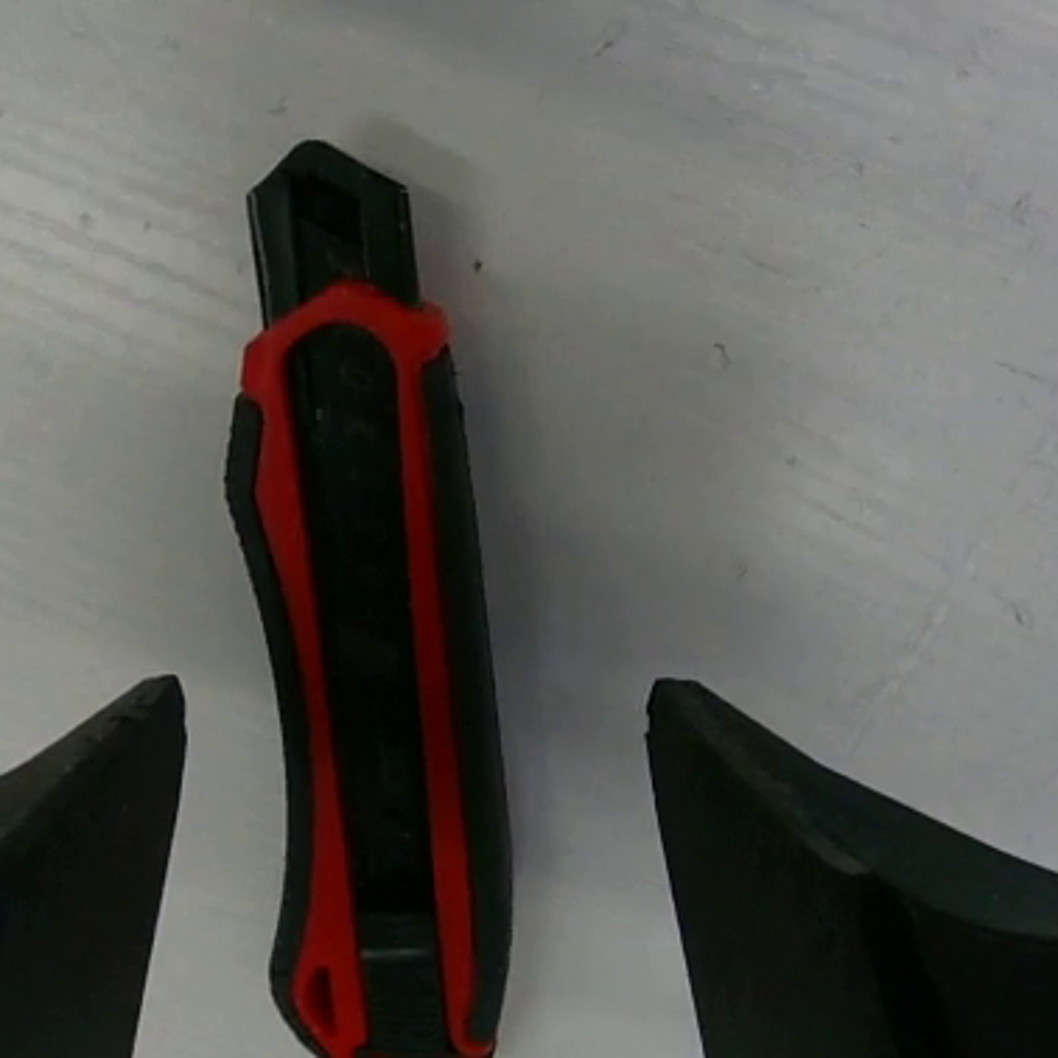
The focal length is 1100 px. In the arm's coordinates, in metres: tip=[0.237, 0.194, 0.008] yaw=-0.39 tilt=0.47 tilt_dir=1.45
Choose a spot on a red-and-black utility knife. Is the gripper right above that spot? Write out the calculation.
Red-and-black utility knife: at (345, 477)
Going straight down, the gripper lands at: (416, 688)
Error right in the image ≈ -0.008 m
Error up in the image ≈ 0.031 m
Image right, in the arm's axes = (cos(yaw), sin(yaw)) = (cos(-0.39), sin(-0.39)) = (0.925, -0.380)
Image up, in the arm's axes = (-sin(yaw), cos(yaw)) = (0.380, 0.925)
Move = error right × image right + error up × image up = -0.008 × (0.925, -0.380) + 0.031 × (0.380, 0.925) = (0.004, 0.032) m
Goal = tip + move = (0.237, 0.194) + (0.004, 0.032) = (0.241, 0.226) m
Length of the move = √(0.004² + 0.032²) = 0.032 m
Lined up (within 0.02 m)? 0.032 ≥ 0.02, so no
